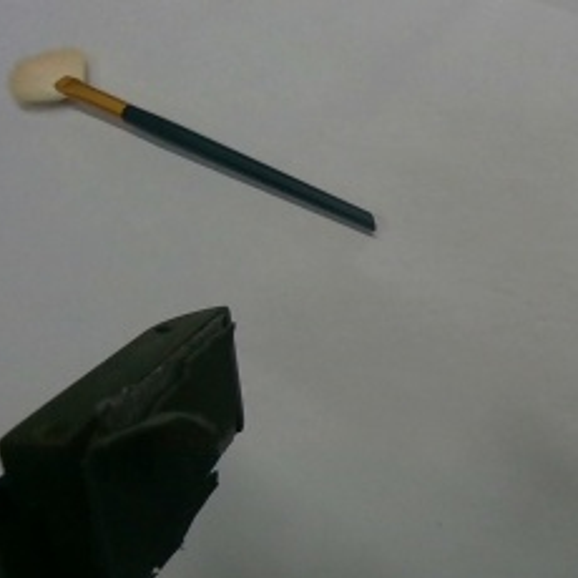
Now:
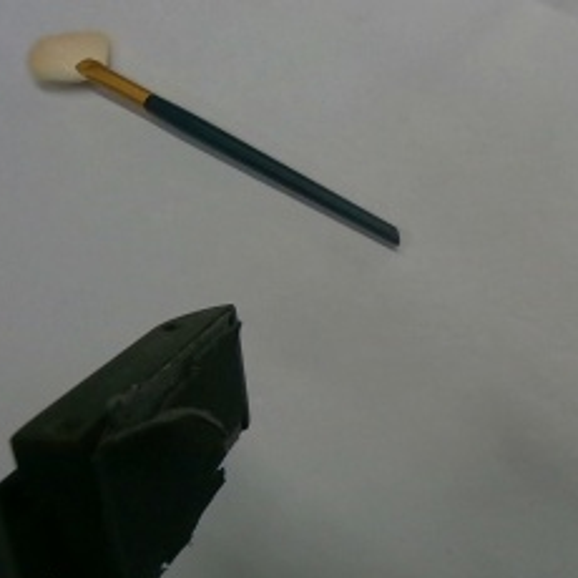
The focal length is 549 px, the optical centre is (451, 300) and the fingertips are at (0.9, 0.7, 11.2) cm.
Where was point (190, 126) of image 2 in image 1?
[168, 133]
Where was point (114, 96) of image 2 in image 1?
[93, 111]
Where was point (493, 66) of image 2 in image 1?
[464, 56]
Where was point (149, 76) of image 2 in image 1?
[126, 88]
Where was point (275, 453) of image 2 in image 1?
[275, 457]
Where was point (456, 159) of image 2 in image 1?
[430, 146]
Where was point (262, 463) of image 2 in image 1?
[263, 468]
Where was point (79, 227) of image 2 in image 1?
[64, 237]
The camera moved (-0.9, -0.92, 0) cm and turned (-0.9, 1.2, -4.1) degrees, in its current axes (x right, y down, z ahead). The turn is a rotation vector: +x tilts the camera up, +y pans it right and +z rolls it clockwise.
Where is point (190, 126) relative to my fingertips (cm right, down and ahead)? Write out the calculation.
Match in image 1: (168, 133)
Lens distortion: small
Without the rotation = (168, 133) rotated by (0.9, -1.2, 4.1) degrees = (165, 101)
Shift in x = 165 - 190 = -25 px
Pixels from centre = 165 - 451 = -286 px
Depth = (focal length · move right - pixels from centre · move ahead) / shift = (549 · (-0.9) - (-286) · 0) / (-25) = (-494.1 - 0) / (-25) = -494.1 / (-25) = 19.8 cm
Right of the camera = (x - centre x) · depth / focal length = (190 - 451) · 19.8 / 549 = -9.4 cm
Down from the camera = (y - centre y) · depth / focal length = (126 - 300) · 19.8 / 549 = -6.3 cm
Offset = (right, down, depth) - fingertips = (-9.4, -6.3, 19.8) - (0.9, 0.7, 11.2) = (-10.3, -7.0, 8.6) cm
Would the fingertips close on that exact spot? no
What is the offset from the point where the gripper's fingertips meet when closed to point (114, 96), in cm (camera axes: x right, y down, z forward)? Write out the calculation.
Match in image 1: (93, 111)
Lens distortion: small
Without the rotation = (93, 111) rotated by (0.9, -1.2, 4.1) degrees = (89, 73)
Shift in x = 89 - 114 = -25 px
Pixels from centre = 89 - 451 = -362 px
Depth = (focal length · move right - pixels from centre · move ahead) / shift = (549 · (-0.9) - (-362) · 0) / (-25) = (-494.1 - 0) / (-25) = -494.1 / (-25) = 19.8 cm
Right of the camera ≈ -12.3 cm
Down from the camera ≈ -7.5 cm
Offset = (right, down, depth) - fingertips = (-12.3, -7.5, 19.8) - (0.9, 0.7, 11.2) = (-13.2, -8.2, 8.6) cm
Would the fingertips close on that exact spot? no
